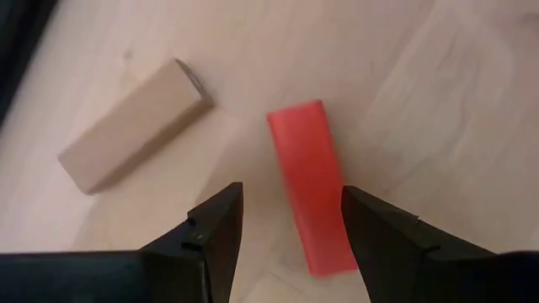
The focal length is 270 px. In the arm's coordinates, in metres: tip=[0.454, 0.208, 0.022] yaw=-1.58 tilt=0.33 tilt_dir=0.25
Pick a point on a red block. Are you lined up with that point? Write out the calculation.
Red block: at (311, 183)
Going straight down, the gripper lands at: (297, 198)
Offset right in the image ≈ 0.006 m
Offset up in the image ≈ 0.007 m
Image right, in the arm's axes = (cos(yaw), sin(yaw)) = (cos(-1.58), sin(-1.58)) = (-0.009, -1.000)
Image up, in the arm's axes = (-sin(yaw), cos(yaw)) = (1.000, -0.009)
Move = offset right × image right + offset up × image up = 0.006 × (-0.009, -1.000) + 0.007 × (1.000, -0.009) = (0.007, -0.006) m
New position = tip + move = (0.454, 0.208) + (0.007, -0.006) = (0.461, 0.202) m
Length of the move = √(0.007² + (-0.006)²) = 0.009 m
Lined up (within 0.02 m)? 0.009 < 0.02, so yes
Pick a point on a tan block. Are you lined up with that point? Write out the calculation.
Tan block: at (133, 124)
Going straight down, the gripper lands at: (297, 198)
Offset right in the image ≈ -0.073 m
Offset up in the image ≈ 0.032 m
Image right, in the arm's axes = (cos(yaw), sin(yaw)) = (cos(-1.58), sin(-1.58)) = (-0.009, -1.000)
Image up, in the arm's axes = (-sin(yaw), cos(yaw)) = (1.000, -0.009)
Move = offset right × image right + offset up × image up = -0.073 × (-0.009, -1.000) + 0.032 × (1.000, -0.009) = (0.033, 0.073) m
New position = tip + move = (0.454, 0.208) + (0.033, 0.073) = (0.487, 0.281) m
Length of the move = √(0.033² + 0.073²) = 0.080 m
Lined up (within 0.02 m)? 0.080 ≥ 0.02, so no
